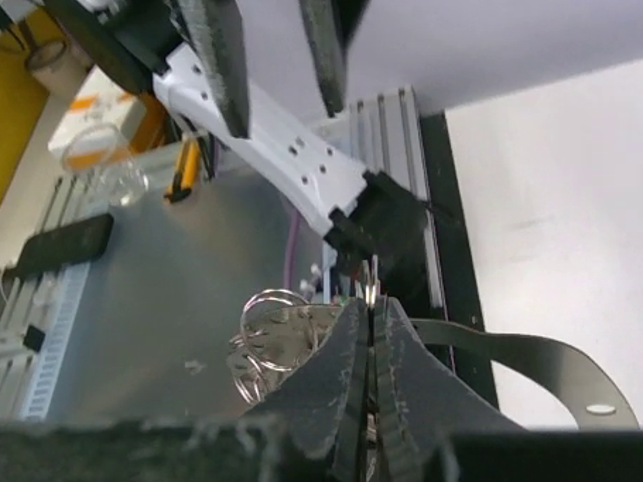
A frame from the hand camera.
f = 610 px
is point 329,368 behind point 351,79 depth-wise
Reply YES or NO.
Answer:
NO.
I want to know how far point 170,308 is from point 530,159. Give it in meters. Reply in plain English.
Answer:
They're about 0.455 m apart.
distance from camera to point 530,159 in meters? Reply in plain English.
Answer:
The depth is 0.672 m.
Does point 144,298 appear closer to the camera than point 331,281 in this picture? Reply YES or NO.
Answer:
NO.
Quick one: depth of point 103,375 in meters? Reply in plain English.
Answer:
It's roughly 0.720 m from the lens.
